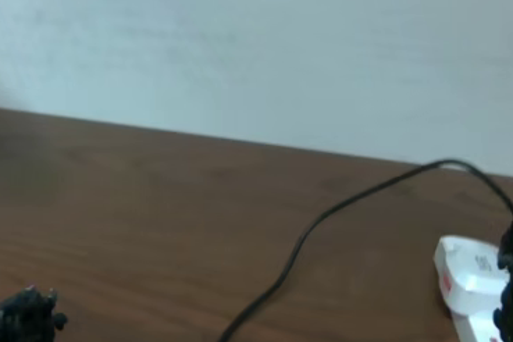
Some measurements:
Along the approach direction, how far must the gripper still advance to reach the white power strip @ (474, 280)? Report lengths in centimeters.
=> Approximately 19.0 cm.
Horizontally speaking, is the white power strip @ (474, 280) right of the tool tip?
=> Yes.
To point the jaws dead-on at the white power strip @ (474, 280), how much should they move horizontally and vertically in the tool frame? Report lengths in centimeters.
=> Right by 15.4 cm, then down by 14.5 cm.
